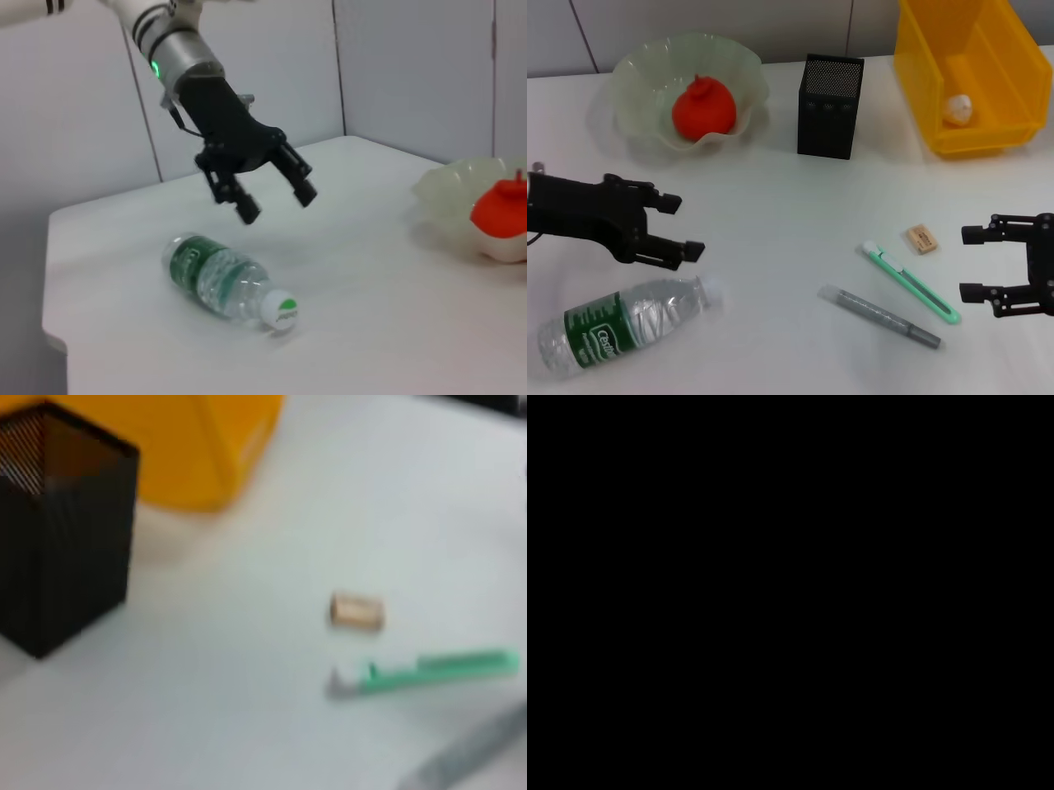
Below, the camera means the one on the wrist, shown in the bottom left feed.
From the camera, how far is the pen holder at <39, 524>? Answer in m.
0.309 m
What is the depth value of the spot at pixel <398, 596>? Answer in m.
0.490 m
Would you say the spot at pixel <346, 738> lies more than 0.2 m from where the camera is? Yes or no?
yes
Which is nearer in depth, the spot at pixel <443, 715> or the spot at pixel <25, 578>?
the spot at pixel <25, 578>
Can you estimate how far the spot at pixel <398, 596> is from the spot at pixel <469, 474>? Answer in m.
0.221 m
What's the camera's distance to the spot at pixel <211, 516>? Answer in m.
0.518 m
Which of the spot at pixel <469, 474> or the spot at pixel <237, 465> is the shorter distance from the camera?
the spot at pixel <237, 465>
